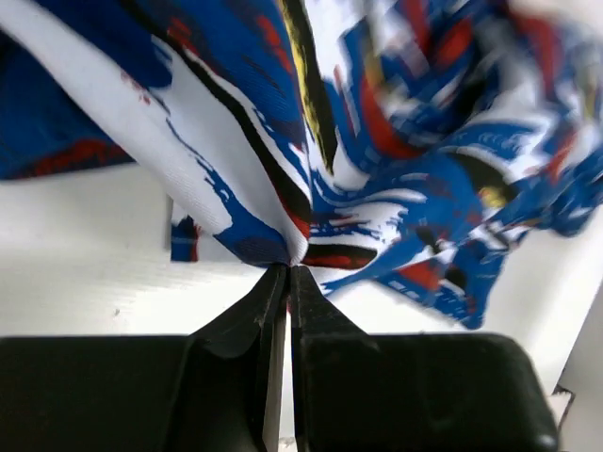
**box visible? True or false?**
false

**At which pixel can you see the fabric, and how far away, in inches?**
column 283, row 250, 6.0in

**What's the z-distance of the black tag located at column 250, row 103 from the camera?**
I can't spot any black tag.

